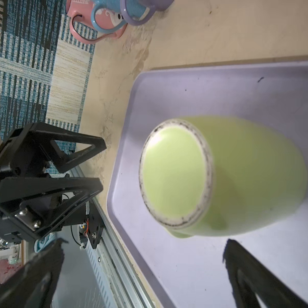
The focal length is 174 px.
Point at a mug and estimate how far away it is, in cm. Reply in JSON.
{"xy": [233, 176], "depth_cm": 8.3}
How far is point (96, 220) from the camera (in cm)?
41.5
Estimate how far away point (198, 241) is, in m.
0.194
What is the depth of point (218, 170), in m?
0.080
